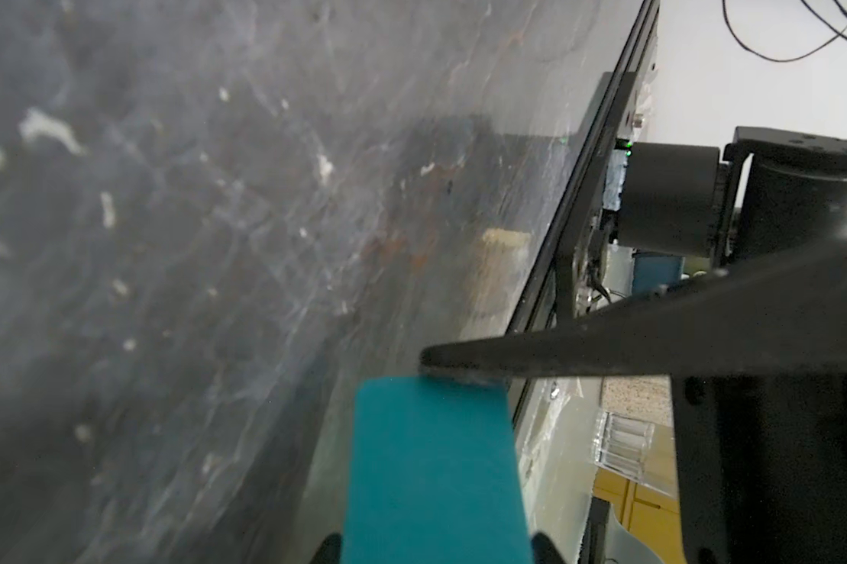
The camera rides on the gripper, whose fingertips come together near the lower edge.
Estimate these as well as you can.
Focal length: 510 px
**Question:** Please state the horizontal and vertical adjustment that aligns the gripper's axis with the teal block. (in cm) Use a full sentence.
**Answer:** Depth aside, aligning with the teal block needs a move of 0.1 cm to the right and 1.7 cm up.

